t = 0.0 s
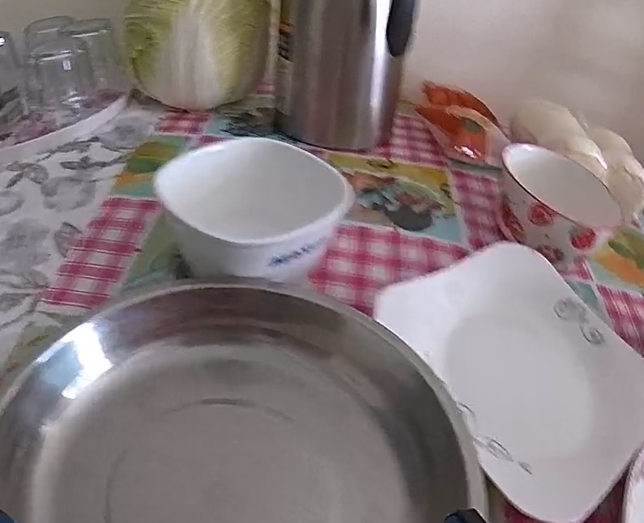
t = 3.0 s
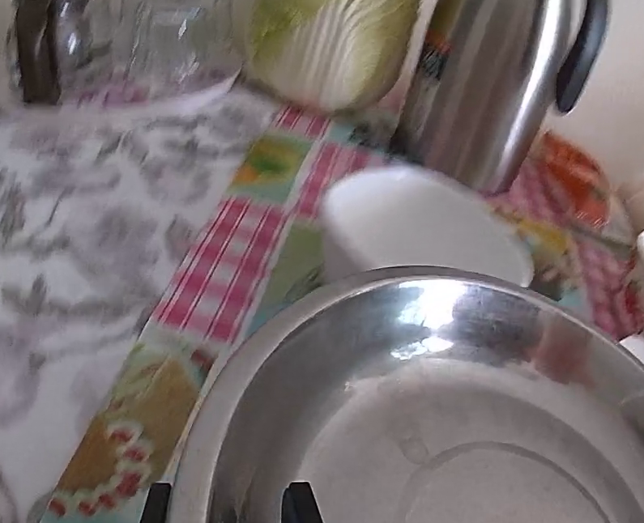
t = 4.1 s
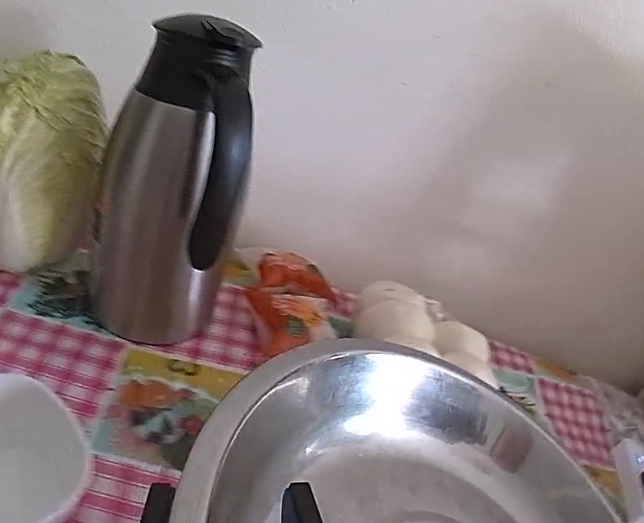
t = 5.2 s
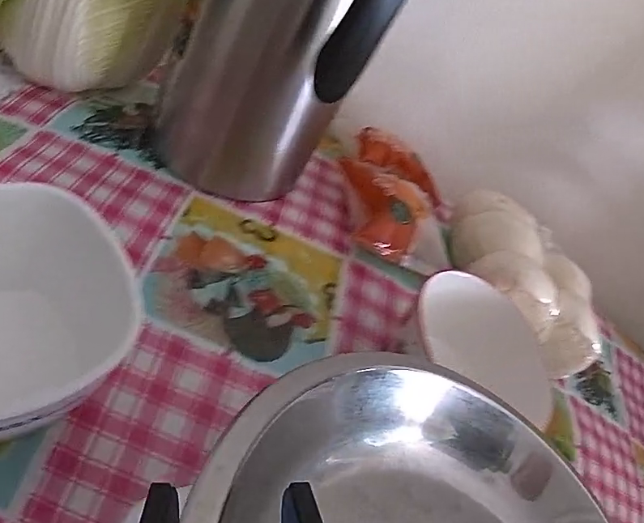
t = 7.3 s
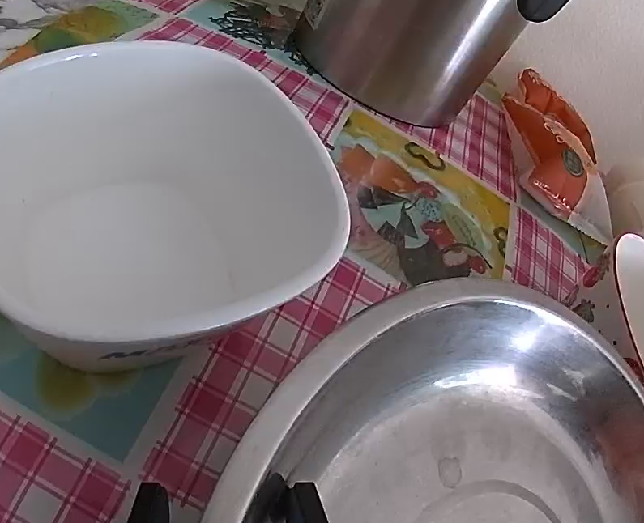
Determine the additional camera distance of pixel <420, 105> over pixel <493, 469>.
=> 14.2 cm.
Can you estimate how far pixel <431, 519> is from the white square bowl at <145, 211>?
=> About 15.1 cm, straight-line.
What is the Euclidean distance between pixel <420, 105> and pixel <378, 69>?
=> I'd say 3.5 cm.
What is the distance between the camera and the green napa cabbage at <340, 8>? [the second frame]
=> 37.8 cm from the camera.
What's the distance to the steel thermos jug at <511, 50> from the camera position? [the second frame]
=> That's 36.3 cm.
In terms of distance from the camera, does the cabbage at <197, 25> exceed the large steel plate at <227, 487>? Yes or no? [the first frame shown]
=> yes
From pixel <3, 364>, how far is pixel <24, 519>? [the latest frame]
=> It's about 5.2 cm.
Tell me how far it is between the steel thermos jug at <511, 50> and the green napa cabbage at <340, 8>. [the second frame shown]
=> approx 14.0 cm
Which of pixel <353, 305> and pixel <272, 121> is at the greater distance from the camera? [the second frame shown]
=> Looks like pixel <272, 121>.
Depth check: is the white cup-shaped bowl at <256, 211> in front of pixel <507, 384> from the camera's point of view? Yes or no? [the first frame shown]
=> no
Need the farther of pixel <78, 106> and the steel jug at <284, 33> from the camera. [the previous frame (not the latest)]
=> It would be pixel <78, 106>.
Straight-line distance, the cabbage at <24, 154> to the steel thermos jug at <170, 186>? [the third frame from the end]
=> Close to 12.5 cm.
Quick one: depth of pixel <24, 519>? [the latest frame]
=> The depth is 11.2 cm.
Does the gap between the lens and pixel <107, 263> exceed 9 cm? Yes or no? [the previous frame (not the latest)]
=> yes
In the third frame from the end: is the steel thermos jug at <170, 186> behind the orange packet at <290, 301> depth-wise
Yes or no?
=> no
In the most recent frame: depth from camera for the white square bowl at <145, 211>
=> Somewhere near 18.4 cm.
